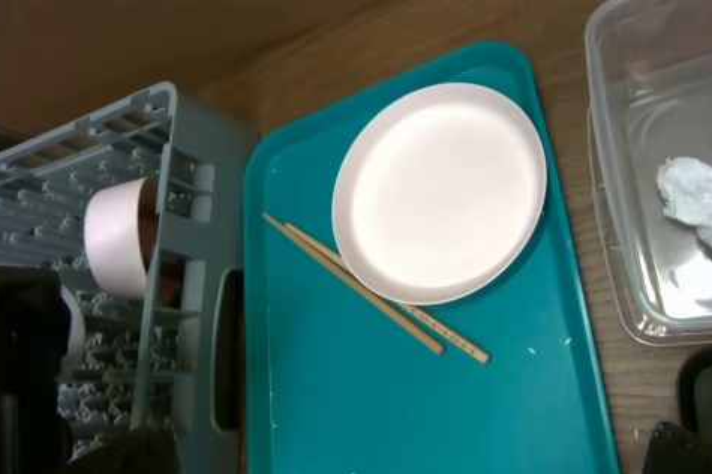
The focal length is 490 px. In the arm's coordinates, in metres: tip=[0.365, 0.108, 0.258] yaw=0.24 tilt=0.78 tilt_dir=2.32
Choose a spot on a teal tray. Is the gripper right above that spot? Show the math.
Teal tray: pixel (418, 444)
Where the gripper would land: (582, 402)
Error right in the image ~ -0.122 m
Error up in the image ~ -0.034 m
Image right, in the arm's axes = (cos(yaw), sin(yaw)) = (cos(0.24), sin(0.24)) = (0.971, 0.238)
Image up, in the arm's axes = (-sin(yaw), cos(yaw)) = (-0.238, 0.971)
Move = error right * image right + error up * image up = -0.122 * (0.971, 0.238) + (-0.034) * (-0.238, 0.971) = (-0.110, -0.062) m
New position = tip + move = (0.365, 0.108) + (-0.110, -0.062) = (0.255, 0.046) m
Distance to move = sqrt((-0.110)**2 + (-0.062)**2) = 0.126 m
Lined up (within 0.02 m)? 0.126 >= 0.02, so no
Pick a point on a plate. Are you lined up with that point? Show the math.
Plate: pixel (441, 177)
Where the gripper would land: (582, 402)
Error right in the image ~ -0.100 m
Error up in the image ~ 0.180 m
Image right, in the arm's axes = (cos(yaw), sin(yaw)) = (cos(0.24), sin(0.24)) = (0.971, 0.238)
Image up, in the arm's axes = (-sin(yaw), cos(yaw)) = (-0.238, 0.971)
Move = error right * image right + error up * image up = -0.100 * (0.971, 0.238) + 0.180 * (-0.238, 0.971) = (-0.140, 0.151) m
New position = tip + move = (0.365, 0.108) + (-0.140, 0.151) = (0.225, 0.259) m
Distance to move = sqrt((-0.140)**2 + 0.151**2) = 0.206 m
Lined up (within 0.02 m)? 0.206 >= 0.02, so no
